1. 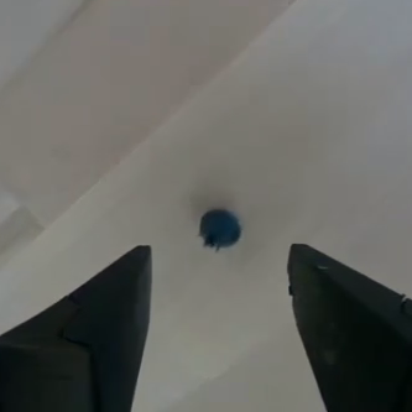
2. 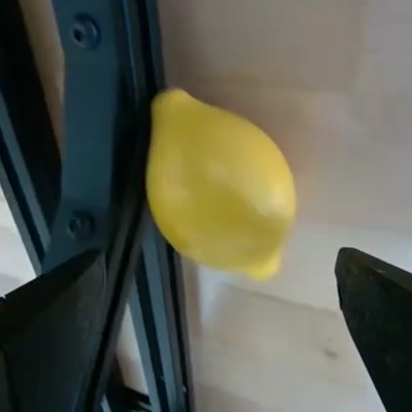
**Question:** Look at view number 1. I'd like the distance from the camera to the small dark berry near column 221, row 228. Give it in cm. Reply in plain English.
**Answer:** 14.6 cm from the camera.

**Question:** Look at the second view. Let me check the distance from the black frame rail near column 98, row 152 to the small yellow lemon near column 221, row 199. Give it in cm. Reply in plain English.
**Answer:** Estimated: 3.4 cm.

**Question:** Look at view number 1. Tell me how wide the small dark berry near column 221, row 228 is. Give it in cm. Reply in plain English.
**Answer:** My estimate is 1.5 cm.

